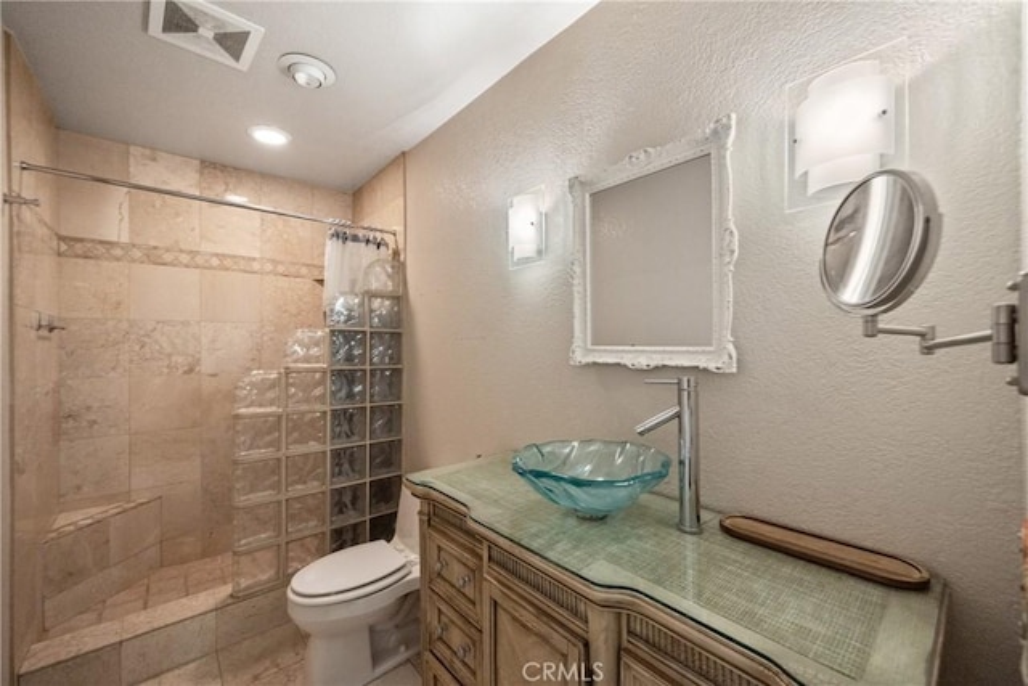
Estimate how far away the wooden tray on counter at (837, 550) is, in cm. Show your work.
Opposite edges: (719, 522), (930, 581)
Physical span ≈ 41.4 cm
Apparent span = sqrt((930 - 719)^2 + (581 - 522)^2) = 219 px
Focal length ≈ 410 px
Distance = focal length * physical span / apparent span = 410 * 41.4 / 219 = 77.5 cm
